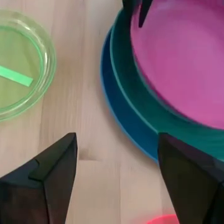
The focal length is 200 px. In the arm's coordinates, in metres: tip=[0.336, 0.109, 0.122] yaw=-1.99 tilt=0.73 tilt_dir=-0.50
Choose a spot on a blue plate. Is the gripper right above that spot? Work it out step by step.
Blue plate: pixel (122, 127)
Going straight down, the gripper lands at: (99, 169)
Gap right in the picture ≈ 0.024 m
Gap up in the picture ≈ 0.044 m
Picture right, in the arm's axes = (cos(yaw), sin(yaw)) = (cos(-1.99), sin(-1.99)) = (-0.407, -0.913)
Picture up, in the arm's axes = (-sin(yaw), cos(yaw)) = (0.913, -0.407)
Move = gap right · picture right + gap up · picture up = 0.024 · (-0.407, -0.913) + 0.044 · (0.913, -0.407) = (0.030, -0.040) m
Goal = tip + move = (0.336, 0.109) + (0.030, -0.040) = (0.366, 0.069) m
Distance to move = √(0.030² + (-0.040)²) = 0.050 m
Lined up (within 0.02 m)? 0.050 ≥ 0.02, so no
